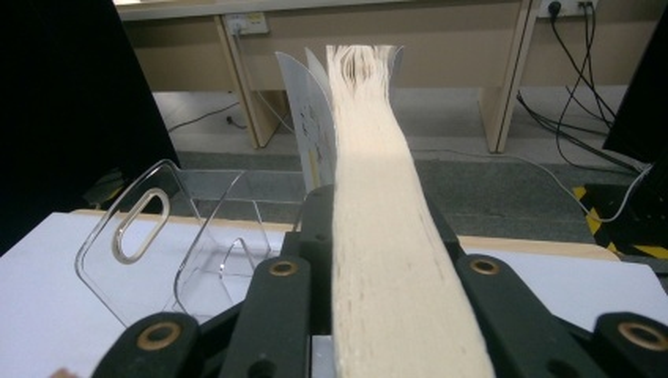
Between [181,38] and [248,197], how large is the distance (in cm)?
144.9

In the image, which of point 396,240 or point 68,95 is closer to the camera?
point 396,240

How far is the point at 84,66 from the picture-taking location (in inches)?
48.20

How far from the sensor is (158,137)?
1418mm

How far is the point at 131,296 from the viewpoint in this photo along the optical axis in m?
0.309

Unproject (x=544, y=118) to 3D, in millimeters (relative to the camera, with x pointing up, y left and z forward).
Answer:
(366, -1084, 1754)

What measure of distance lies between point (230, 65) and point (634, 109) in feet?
5.033

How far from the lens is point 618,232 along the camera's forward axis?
115.3cm

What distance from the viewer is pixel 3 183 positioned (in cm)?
117.2

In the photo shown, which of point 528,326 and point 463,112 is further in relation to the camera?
point 463,112

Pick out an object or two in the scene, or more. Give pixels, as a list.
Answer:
- clear rack (158,243)

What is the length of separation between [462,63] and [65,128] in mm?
1594

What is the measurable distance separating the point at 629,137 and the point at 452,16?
741 millimetres

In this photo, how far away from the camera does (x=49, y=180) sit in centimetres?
132.4

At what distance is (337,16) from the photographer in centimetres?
131.4

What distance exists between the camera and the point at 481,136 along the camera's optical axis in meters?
1.709

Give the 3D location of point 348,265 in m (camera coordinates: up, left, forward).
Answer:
(-0.015, -0.003, 0.068)

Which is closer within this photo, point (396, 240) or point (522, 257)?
point (396, 240)
